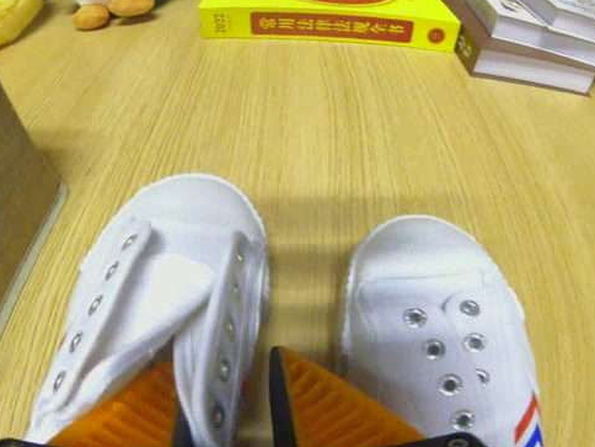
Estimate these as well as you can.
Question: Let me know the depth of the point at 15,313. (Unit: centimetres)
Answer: 18.5 centimetres.

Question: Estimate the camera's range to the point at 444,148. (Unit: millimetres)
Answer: 274 millimetres.

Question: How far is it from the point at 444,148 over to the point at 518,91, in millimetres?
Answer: 142 millimetres.

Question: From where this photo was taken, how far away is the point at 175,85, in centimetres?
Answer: 30.9 centimetres.

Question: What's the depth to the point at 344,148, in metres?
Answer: 0.270 metres.

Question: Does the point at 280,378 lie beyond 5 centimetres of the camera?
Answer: Yes.

